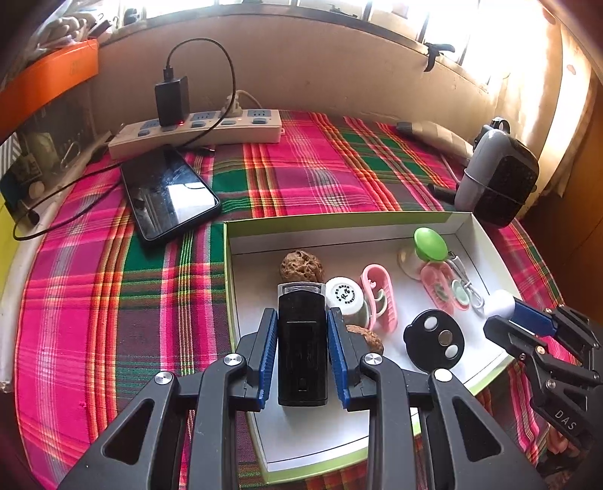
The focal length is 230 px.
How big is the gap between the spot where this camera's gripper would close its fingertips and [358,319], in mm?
35

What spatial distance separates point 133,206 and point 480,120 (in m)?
0.811

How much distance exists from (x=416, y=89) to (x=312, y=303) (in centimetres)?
54.2

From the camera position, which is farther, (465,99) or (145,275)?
(465,99)

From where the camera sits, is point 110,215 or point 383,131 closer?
point 110,215

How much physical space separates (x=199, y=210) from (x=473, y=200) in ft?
0.978

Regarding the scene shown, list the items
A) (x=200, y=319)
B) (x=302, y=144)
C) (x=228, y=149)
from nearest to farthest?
(x=200, y=319), (x=228, y=149), (x=302, y=144)

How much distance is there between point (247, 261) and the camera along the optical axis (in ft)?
0.540

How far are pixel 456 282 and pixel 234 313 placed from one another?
0.164 m

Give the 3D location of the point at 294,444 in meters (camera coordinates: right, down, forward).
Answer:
(-0.004, 0.105, 0.098)

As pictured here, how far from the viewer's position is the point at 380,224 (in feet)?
0.584

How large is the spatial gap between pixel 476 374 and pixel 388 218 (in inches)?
6.02

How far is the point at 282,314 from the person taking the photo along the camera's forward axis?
11.4cm

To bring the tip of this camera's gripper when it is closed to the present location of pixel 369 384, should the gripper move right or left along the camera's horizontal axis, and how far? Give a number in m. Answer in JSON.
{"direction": "right", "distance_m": 0.024}

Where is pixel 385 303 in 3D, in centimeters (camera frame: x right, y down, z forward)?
(5.5, 3.1, 14.5)

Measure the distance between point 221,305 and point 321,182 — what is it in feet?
0.520

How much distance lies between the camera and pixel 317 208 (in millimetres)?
211

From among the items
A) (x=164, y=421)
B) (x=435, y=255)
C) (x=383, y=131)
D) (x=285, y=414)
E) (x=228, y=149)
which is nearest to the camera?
(x=164, y=421)

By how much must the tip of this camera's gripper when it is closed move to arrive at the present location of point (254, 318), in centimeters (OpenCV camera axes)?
(-2.9, 0.5, 1.1)

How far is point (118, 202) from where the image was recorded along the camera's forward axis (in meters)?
0.183

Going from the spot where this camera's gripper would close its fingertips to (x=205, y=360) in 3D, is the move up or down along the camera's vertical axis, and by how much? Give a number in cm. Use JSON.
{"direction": "down", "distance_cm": 2.8}

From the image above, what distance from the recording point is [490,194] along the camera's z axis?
203 millimetres

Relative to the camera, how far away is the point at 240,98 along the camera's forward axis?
30.8 cm

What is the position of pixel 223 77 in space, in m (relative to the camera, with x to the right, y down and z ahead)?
(-0.141, -0.322, 0.310)

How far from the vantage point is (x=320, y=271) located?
5.78 inches

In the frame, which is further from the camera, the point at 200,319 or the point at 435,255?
the point at 435,255

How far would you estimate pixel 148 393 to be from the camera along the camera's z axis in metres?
0.055
